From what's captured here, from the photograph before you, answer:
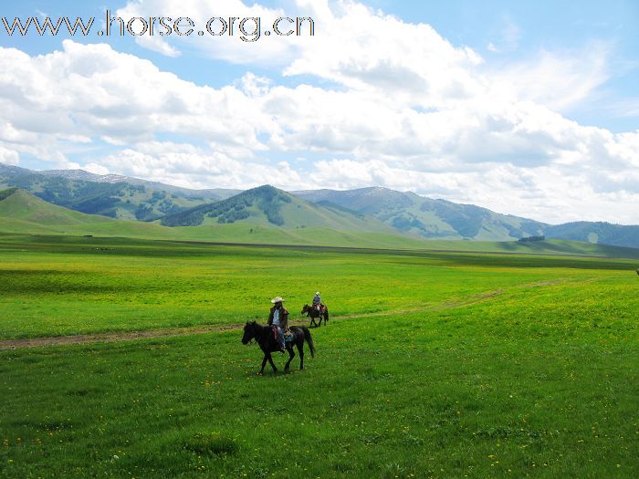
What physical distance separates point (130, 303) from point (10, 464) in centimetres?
4651

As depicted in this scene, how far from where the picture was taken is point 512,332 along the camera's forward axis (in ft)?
105

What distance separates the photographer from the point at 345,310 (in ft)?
159

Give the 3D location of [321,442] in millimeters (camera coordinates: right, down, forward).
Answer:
(68, 6030, 13641)

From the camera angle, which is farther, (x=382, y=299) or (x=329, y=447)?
(x=382, y=299)

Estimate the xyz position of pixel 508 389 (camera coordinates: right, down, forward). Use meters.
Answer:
(7.61, 6.02, 18.42)

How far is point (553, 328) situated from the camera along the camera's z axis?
32.4 m

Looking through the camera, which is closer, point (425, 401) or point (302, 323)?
point (425, 401)

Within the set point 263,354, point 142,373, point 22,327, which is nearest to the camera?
point 142,373

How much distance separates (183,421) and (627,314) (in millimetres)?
34584

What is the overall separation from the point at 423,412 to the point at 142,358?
17.0m

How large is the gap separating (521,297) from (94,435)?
47.1m

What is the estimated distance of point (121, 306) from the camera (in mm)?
52750

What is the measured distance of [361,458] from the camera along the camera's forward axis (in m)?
12.5

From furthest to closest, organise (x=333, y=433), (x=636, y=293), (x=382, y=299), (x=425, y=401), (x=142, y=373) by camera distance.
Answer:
(x=382, y=299), (x=636, y=293), (x=142, y=373), (x=425, y=401), (x=333, y=433)

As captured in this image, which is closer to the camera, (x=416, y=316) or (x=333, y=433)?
(x=333, y=433)

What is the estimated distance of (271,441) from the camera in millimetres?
13633

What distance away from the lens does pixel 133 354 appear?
88.6 ft

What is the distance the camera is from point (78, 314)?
148ft

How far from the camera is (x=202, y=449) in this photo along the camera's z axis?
42.4 ft

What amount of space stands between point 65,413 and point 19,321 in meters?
28.8

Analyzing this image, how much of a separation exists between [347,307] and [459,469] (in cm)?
3905

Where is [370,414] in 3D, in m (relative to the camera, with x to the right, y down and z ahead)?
(1.77, 6.11, 15.98)
